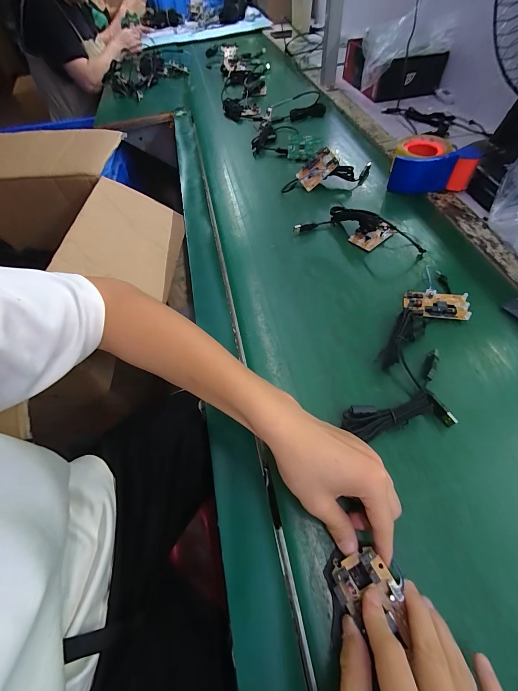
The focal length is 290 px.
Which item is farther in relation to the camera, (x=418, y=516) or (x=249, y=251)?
(x=249, y=251)

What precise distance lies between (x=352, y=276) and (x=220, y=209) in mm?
318

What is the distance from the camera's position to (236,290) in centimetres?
46.8

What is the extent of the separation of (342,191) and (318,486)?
592 mm

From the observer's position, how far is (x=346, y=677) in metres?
0.199

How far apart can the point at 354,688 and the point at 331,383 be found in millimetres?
245

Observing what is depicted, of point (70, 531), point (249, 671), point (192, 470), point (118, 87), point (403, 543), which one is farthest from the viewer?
point (118, 87)

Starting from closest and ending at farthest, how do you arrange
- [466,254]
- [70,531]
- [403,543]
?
[403,543] → [70,531] → [466,254]

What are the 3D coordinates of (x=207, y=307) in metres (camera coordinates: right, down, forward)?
(-0.077, -0.058, 0.435)

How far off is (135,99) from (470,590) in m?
1.506

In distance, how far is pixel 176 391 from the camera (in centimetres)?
60.2

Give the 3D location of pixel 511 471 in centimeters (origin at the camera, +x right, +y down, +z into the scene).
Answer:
(26.2, 13.0, 30.1)

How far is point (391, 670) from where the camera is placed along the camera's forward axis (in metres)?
0.182

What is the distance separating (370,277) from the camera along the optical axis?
0.465 meters

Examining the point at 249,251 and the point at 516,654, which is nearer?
the point at 516,654

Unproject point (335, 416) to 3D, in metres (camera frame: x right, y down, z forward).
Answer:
(0.086, 0.080, 0.328)

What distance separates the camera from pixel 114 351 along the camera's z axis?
308 millimetres

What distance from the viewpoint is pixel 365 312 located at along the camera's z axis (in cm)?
41.9

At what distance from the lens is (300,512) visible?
0.290 meters

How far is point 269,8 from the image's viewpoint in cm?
175.9

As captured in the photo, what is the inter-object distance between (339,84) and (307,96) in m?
0.243

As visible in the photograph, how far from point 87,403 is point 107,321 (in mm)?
365
